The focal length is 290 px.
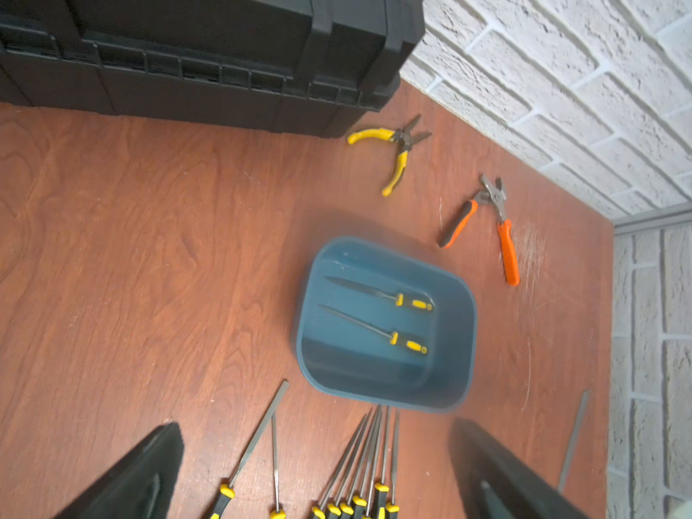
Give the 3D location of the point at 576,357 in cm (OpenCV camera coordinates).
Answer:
(44.7, 18.1, 61.4)

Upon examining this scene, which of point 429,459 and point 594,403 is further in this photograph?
point 594,403

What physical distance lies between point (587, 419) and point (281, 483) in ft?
1.98

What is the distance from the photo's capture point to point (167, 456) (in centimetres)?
7.6

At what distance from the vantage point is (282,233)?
37.2 cm

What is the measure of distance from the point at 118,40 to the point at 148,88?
0.164 ft

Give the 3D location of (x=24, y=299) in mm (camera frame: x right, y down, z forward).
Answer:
(-306, 35, 246)

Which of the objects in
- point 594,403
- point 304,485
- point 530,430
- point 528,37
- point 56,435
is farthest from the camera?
point 594,403

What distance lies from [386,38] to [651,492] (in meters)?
0.86

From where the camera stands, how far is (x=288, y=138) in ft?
1.30

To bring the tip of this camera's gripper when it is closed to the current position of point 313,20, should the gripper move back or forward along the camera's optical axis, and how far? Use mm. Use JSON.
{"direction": "forward", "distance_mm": 144}

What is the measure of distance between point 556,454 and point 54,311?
0.77 meters

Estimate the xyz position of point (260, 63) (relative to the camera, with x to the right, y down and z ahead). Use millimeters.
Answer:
(-80, -169, 266)

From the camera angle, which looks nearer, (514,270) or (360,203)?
(360,203)

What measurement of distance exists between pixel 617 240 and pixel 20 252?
1.08 metres

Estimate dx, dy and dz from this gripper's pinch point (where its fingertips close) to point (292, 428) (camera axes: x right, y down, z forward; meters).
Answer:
(-0.056, 0.139, 0.249)

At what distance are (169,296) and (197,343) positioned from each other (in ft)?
0.19

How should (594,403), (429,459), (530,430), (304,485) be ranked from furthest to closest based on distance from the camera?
(594,403), (530,430), (429,459), (304,485)

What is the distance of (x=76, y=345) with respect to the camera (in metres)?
0.26

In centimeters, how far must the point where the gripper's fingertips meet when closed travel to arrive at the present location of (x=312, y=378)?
21.5

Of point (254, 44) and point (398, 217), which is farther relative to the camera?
point (398, 217)

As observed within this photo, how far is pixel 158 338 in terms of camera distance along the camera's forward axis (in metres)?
0.29

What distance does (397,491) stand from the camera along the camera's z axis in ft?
1.29

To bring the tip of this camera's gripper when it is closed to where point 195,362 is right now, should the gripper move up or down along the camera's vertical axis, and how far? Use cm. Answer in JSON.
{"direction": "down", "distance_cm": 5.4}

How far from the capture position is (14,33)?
0.19 meters

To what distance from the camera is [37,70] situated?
0.22 metres

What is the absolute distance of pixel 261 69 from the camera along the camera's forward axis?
0.876ft
